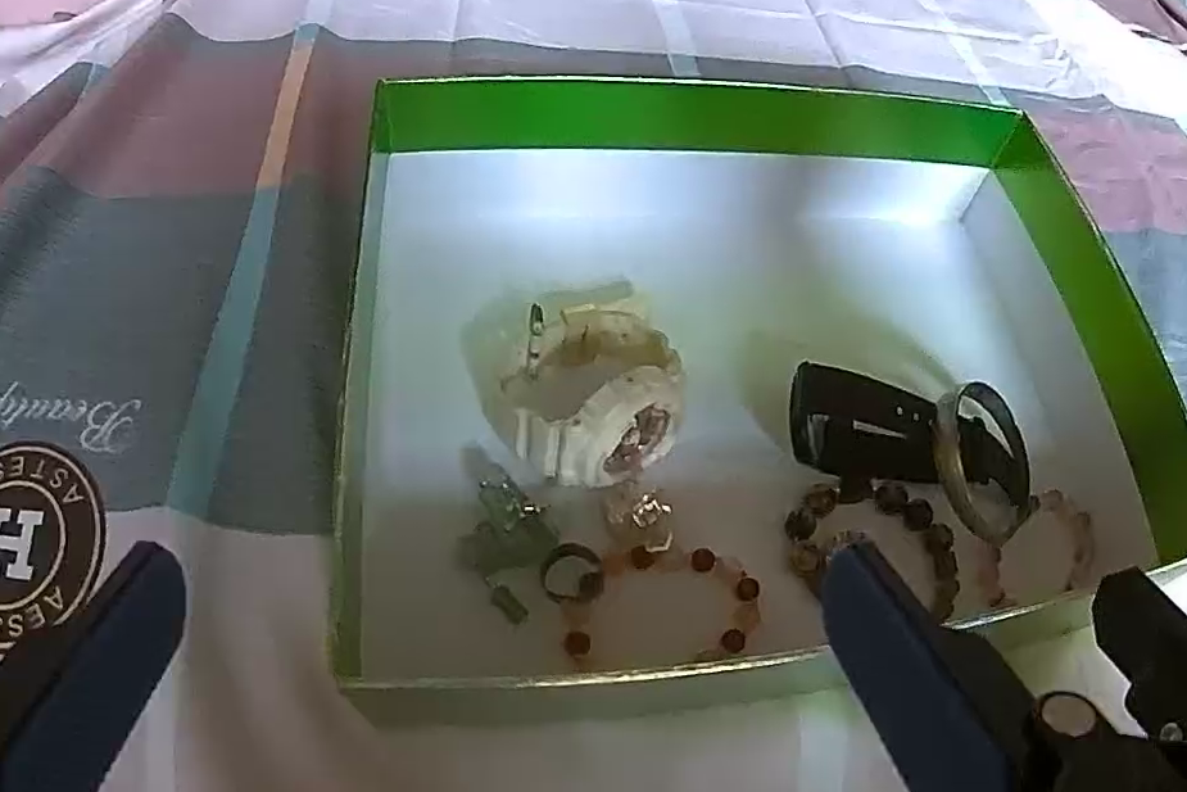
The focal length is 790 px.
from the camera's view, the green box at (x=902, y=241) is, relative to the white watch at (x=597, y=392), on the right.
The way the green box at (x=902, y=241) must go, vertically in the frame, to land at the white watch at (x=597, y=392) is down.
